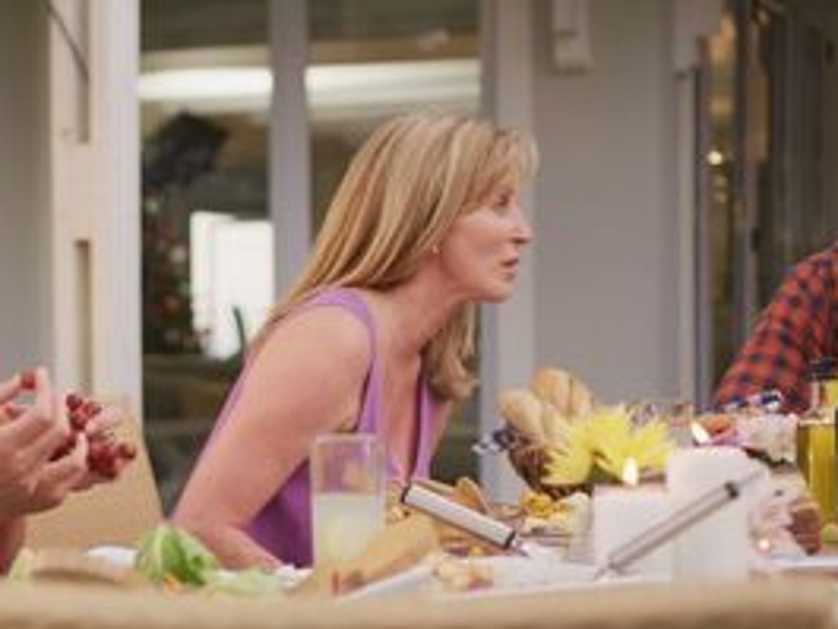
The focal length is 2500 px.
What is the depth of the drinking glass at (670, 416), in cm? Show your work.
Endpoints: (635, 413), (696, 413)
Physical size ≈ 8.8 cm
Apparent size = 696 − 635 = 61 px
Distance from the camera = focal length × physical size / apparent size = 2500 × 8.8 / 61 = 360.7 cm
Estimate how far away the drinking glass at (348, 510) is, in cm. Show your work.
Endpoints: (339, 433), (342, 568)
Physical size ≈ 13.0 cm
Apparent size = √((342 − 339)² + (568 − 433)²) = 135 px
Distance from the camera = focal length × physical size / apparent size = 2500 × 13.0 / 135 = 240.7 cm
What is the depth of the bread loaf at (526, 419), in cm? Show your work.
Endpoints: (529, 389), (529, 440)
Physical size ≈ 7.0 cm
Apparent size = 440 − 389 = 51 px
Distance from the camera = focal length × physical size / apparent size = 2500 × 7.0 / 51 = 343.1 cm
